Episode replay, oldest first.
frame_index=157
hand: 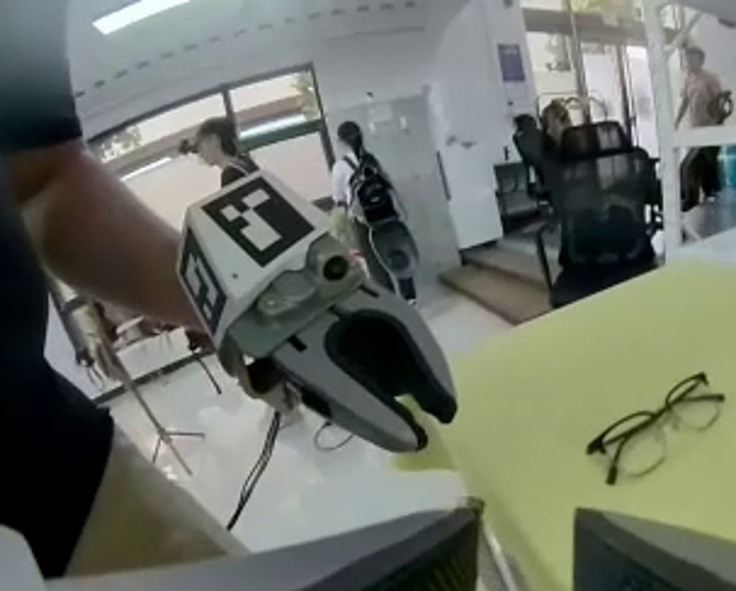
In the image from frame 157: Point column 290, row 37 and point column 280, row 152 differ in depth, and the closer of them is point column 290, row 37.
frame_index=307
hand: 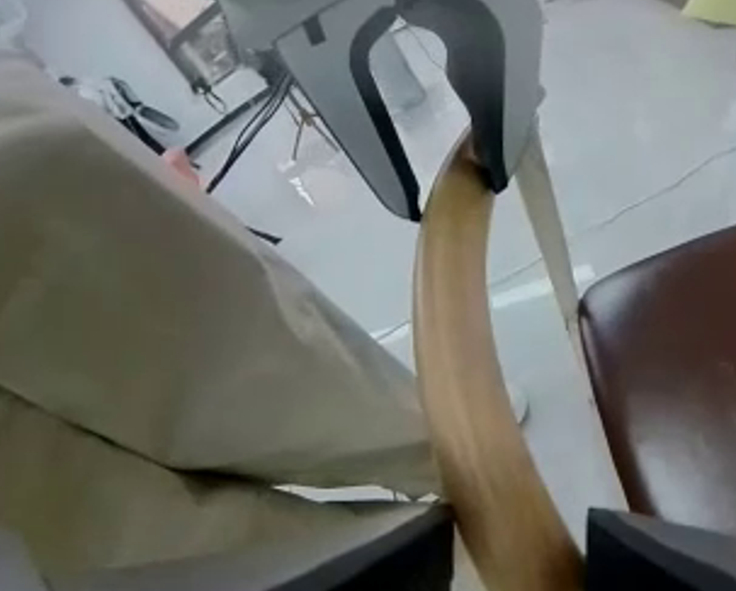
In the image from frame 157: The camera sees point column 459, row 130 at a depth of three hundred eighty-seven centimetres.
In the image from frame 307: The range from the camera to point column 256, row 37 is thirteen centimetres.
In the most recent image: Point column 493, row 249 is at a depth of one hundred thirteen centimetres.
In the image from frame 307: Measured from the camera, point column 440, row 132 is one hundred sixty-nine centimetres away.
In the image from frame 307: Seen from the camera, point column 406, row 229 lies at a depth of one hundred fifty centimetres.
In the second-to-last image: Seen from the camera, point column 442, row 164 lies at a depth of three hundred seventy-four centimetres.
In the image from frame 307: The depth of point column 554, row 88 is one hundred forty-three centimetres.
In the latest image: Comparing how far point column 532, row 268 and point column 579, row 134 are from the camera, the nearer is point column 532, row 268.
